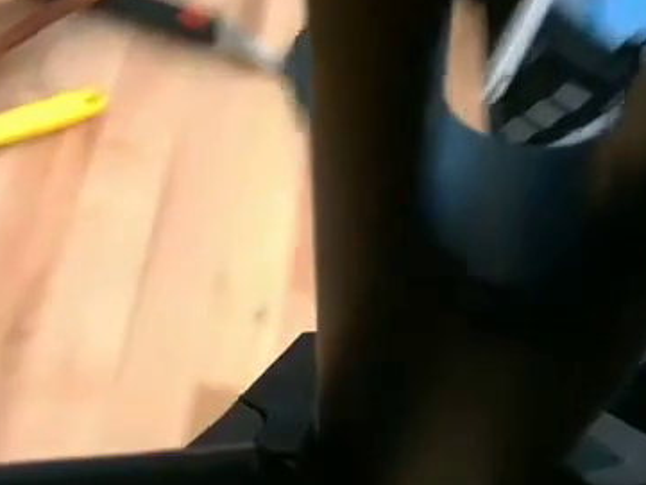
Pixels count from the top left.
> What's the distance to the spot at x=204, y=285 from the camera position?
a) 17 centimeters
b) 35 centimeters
b) 35 centimeters
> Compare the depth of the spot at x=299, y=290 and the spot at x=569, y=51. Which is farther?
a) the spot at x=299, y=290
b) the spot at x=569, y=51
b) the spot at x=569, y=51
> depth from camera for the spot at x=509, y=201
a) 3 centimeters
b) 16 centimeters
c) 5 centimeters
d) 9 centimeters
c) 5 centimeters
